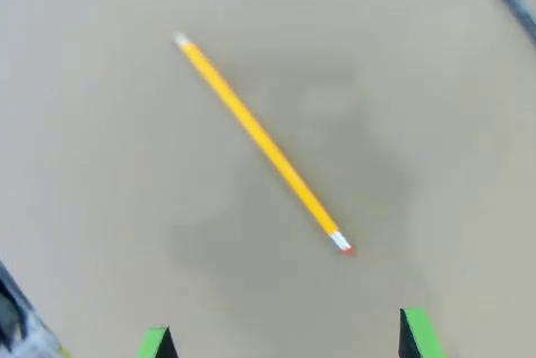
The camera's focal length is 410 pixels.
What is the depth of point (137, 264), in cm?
29.4
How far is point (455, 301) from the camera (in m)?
0.275
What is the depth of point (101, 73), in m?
0.263
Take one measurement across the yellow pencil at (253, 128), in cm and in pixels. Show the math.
True size ≈ 18.9 cm
Edges: (178, 34), (352, 253)
Apparent size = √((352 - 178)² + (253 - 34)²) = 280 px
